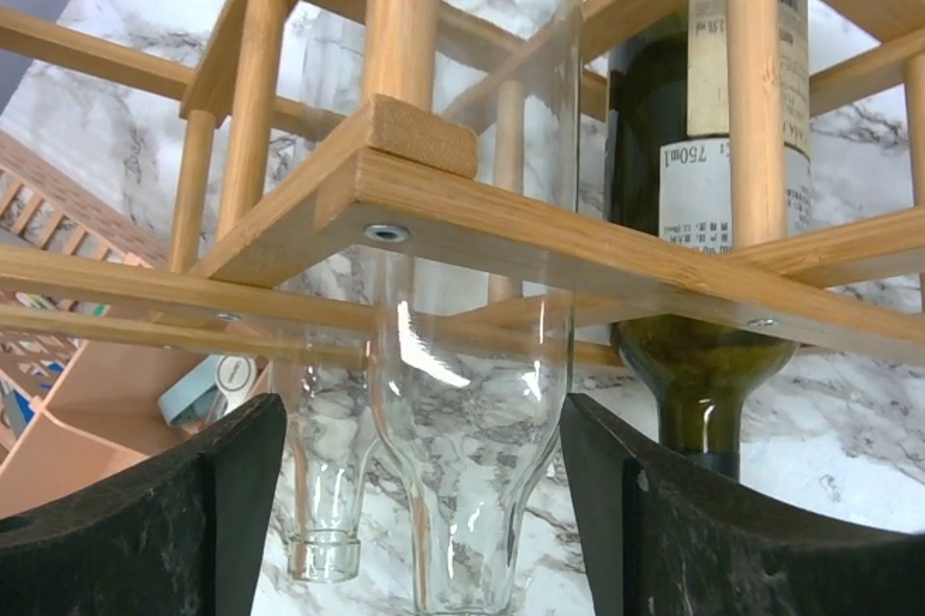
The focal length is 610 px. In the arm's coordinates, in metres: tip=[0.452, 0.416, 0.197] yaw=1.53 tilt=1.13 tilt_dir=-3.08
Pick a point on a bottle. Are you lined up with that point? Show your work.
Bottle: at (702, 361)
Where the gripper would land, going straight down: (424, 407)
Error right in the image ≈ 0.079 m
Error up in the image ≈ 0.021 m
Image right, in the arm's axes = (cos(yaw), sin(yaw)) = (cos(1.53), sin(1.53)) = (0.041, 0.999)
Image up, in the arm's axes = (-sin(yaw), cos(yaw)) = (-0.999, 0.041)
Move = error right × image right + error up × image up = 0.079 × (0.041, 0.999) + 0.021 × (-0.999, 0.041) = (-0.018, 0.080) m
New position = tip + move = (0.452, 0.416) + (-0.018, 0.080) = (0.434, 0.496) m
Length of the move = √((-0.018)² + 0.080²) = 0.082 m
Lined up (within 0.02 m)? 0.082 ≥ 0.02, so no
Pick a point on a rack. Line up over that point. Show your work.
Rack: at (374, 178)
Where the gripper would land, going straight down: (424, 407)
Error right in the image ≈ 0.011 m, ignoring height (the point only appears left of the landing spot because of the viewpoint)
Error up in the image ≈ 0.024 m
Image right, in the arm's axes = (cos(yaw), sin(yaw)) = (cos(1.53), sin(1.53)) = (0.041, 0.999)
Image up, in the arm's axes = (-sin(yaw), cos(yaw)) = (-0.999, 0.041)
Move = error right × image right + error up × image up = 0.011 × (0.041, 0.999) + 0.024 × (-0.999, 0.041) = (-0.024, 0.012) m
New position = tip + move = (0.452, 0.416) + (-0.024, 0.012) = (0.428, 0.428) m
Length of the move = √((-0.024)² + 0.012²) = 0.027 m
Already lined up (within 0.02 m)? 0.027 ≥ 0.02, so no
